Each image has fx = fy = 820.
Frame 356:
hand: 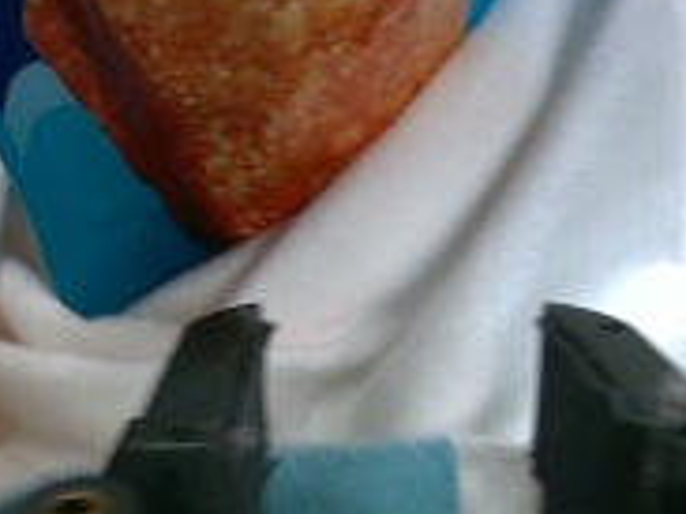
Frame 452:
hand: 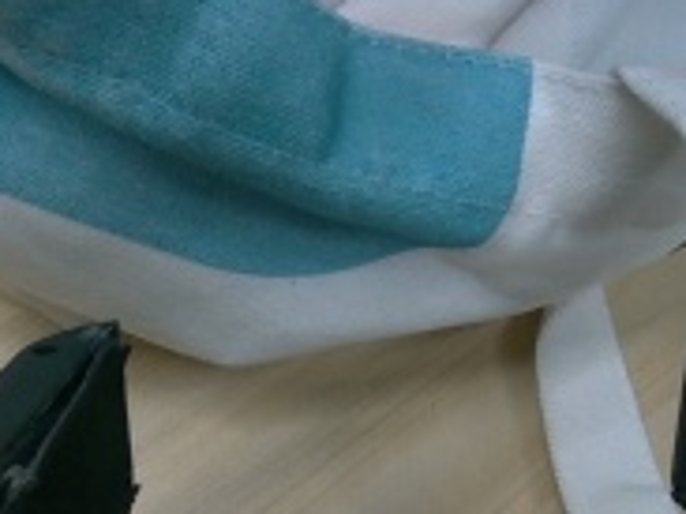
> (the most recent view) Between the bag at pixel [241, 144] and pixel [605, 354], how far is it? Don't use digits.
Eleven centimetres.
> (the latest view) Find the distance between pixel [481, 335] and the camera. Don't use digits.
Twenty centimetres.
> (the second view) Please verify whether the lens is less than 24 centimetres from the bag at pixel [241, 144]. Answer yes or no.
Yes.
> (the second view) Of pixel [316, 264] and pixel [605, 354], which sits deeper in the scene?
Pixel [605, 354].
